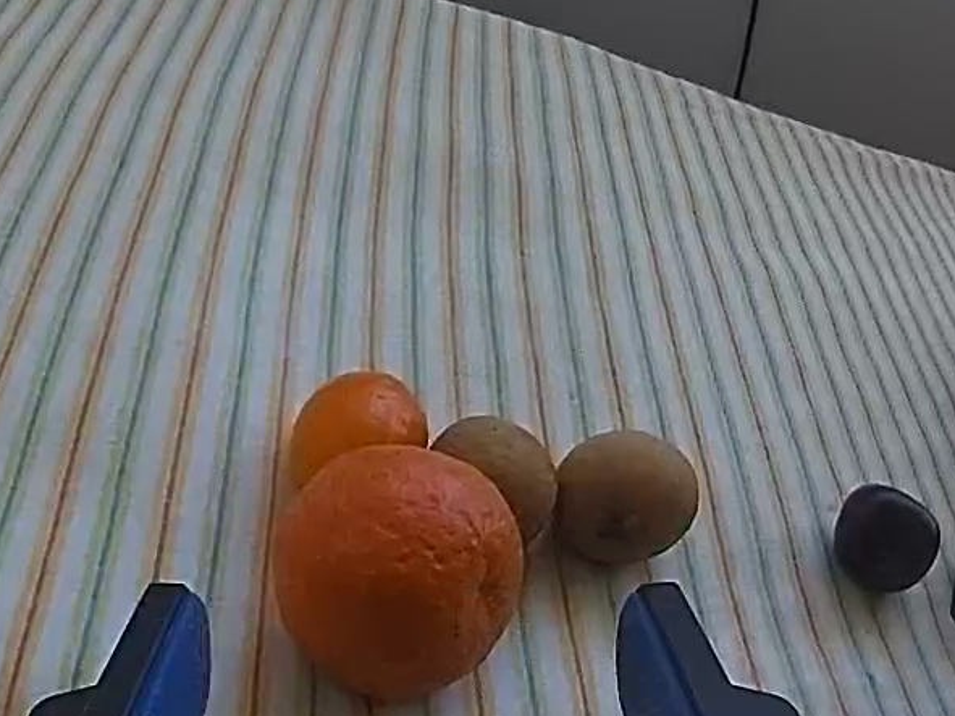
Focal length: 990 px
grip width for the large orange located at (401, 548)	0.038 m
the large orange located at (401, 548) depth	0.137 m
